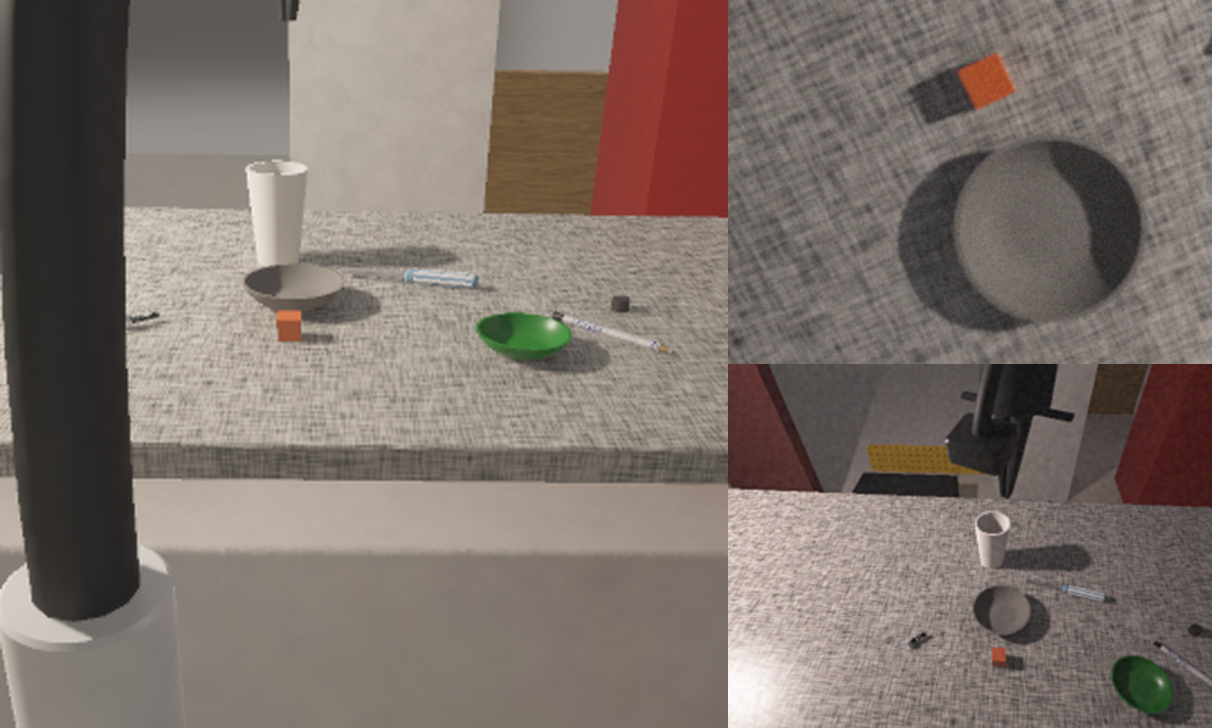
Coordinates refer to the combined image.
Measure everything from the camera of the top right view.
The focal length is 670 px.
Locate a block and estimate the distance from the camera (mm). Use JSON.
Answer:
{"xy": [988, 80], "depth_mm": 336}

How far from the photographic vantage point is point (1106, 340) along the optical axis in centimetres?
37.4

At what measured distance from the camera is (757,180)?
37.7cm

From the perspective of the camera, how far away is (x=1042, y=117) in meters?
0.357

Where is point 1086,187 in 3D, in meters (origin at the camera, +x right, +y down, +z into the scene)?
(0.063, 0.003, 0.356)

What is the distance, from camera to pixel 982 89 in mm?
337

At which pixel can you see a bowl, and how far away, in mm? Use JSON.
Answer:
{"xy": [1050, 228], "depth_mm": 362}

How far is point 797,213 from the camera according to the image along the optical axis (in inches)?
14.89

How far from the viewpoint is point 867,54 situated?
14.19 inches

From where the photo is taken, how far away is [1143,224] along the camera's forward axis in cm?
33.7

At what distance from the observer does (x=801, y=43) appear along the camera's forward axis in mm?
363

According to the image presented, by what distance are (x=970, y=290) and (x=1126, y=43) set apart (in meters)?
0.160

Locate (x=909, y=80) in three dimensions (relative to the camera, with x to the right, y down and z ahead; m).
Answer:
(-0.031, -0.053, 0.361)
